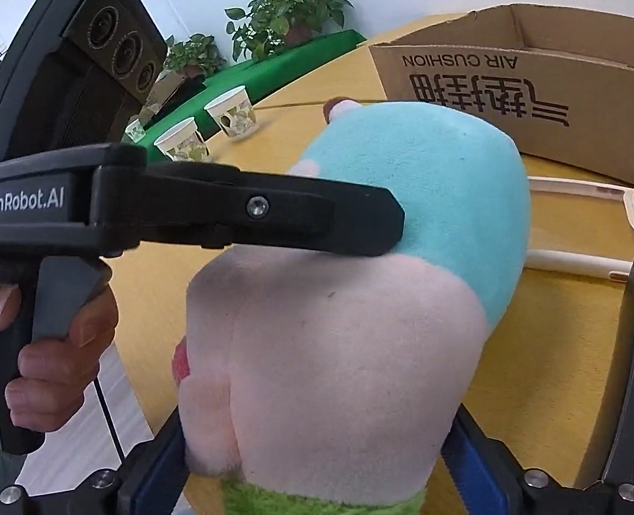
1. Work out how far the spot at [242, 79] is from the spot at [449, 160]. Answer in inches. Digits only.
49.0
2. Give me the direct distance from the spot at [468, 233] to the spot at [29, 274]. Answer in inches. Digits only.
5.5
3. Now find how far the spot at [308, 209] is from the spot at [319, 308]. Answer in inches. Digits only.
0.9
